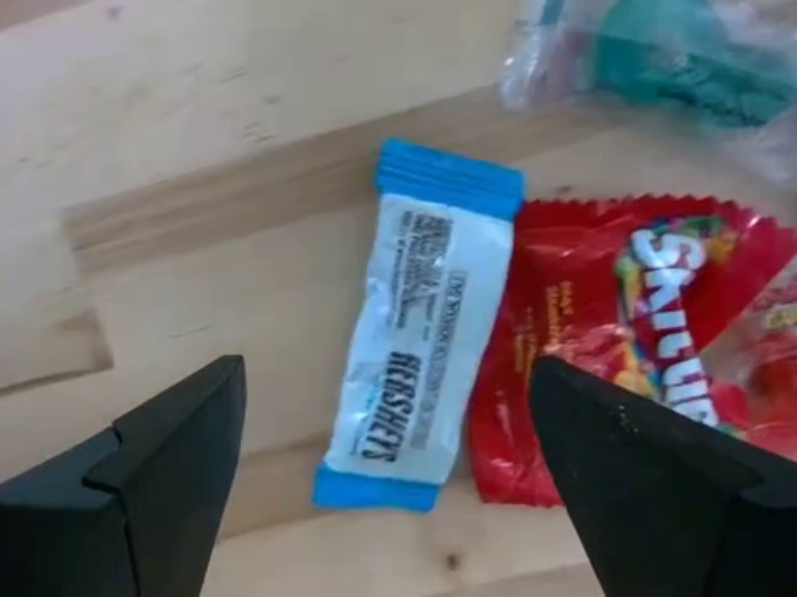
Depth aside, aligning with the red candy packet at [640, 271] needs a move of 6cm to the right and 2cm up.
Measured along the approach axis, the fingertips are short of the red candy packet at [640, 271] by 2cm.
